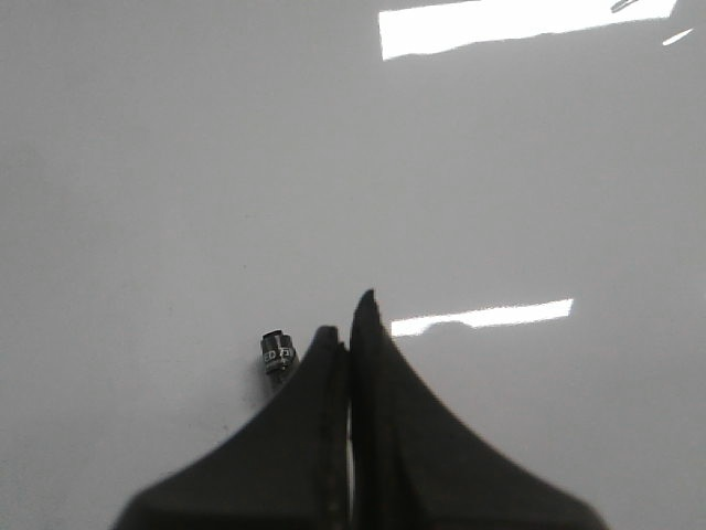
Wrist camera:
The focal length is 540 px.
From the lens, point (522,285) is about 14.5 inches away.
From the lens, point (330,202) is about 15.1 inches away.
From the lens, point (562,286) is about 14.5 inches away.
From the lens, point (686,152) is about 15.2 inches away.
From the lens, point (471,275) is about 14.6 inches away.
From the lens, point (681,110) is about 15.5 inches away.
